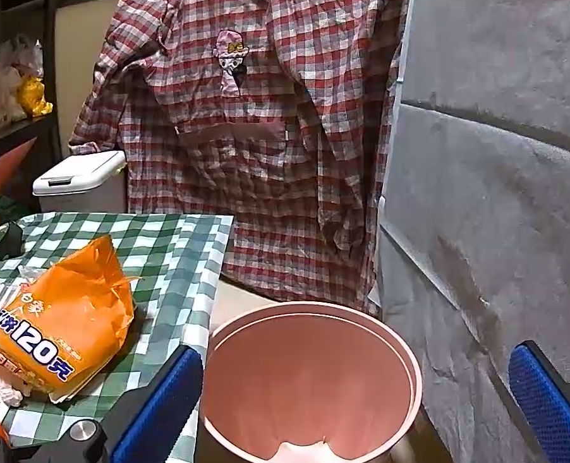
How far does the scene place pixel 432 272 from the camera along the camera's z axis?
42.1 centimetres

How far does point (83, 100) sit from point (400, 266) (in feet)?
2.979

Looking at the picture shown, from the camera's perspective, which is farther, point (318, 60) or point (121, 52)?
point (121, 52)

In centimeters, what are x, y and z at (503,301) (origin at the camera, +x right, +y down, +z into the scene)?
(17.1, 5.6, 26.9)

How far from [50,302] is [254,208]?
2.038 ft

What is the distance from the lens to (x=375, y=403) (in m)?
0.470

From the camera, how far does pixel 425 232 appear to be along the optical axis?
0.441 metres

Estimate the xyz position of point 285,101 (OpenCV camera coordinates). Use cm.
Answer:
(-0.4, -26.3, 75.9)

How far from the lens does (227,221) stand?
661mm

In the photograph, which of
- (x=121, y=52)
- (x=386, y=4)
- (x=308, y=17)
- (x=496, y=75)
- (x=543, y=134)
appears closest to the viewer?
(x=543, y=134)

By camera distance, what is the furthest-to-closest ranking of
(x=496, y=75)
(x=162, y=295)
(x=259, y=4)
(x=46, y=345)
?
(x=259, y=4)
(x=162, y=295)
(x=46, y=345)
(x=496, y=75)

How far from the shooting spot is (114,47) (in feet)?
2.710

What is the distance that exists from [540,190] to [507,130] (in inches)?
2.67

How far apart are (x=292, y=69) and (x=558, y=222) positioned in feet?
1.780

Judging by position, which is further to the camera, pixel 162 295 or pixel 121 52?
pixel 121 52

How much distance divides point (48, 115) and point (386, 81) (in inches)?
34.07

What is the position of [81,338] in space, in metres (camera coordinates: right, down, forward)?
(-0.202, 0.099, 0.329)

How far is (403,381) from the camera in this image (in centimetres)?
40.8

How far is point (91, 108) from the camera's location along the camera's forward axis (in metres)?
0.882

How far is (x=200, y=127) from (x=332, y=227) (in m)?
0.411

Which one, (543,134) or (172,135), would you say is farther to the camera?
(172,135)

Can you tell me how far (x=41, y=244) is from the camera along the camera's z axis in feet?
1.878

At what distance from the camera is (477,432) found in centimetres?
28.9
